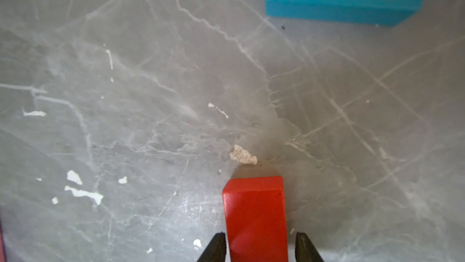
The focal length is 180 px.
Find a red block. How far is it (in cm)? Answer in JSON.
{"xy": [253, 197], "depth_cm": 8.1}
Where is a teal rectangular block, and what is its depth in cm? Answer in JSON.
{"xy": [376, 1], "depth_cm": 6.8}
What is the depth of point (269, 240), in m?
0.083
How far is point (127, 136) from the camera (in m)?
0.101
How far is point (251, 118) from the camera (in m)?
0.094
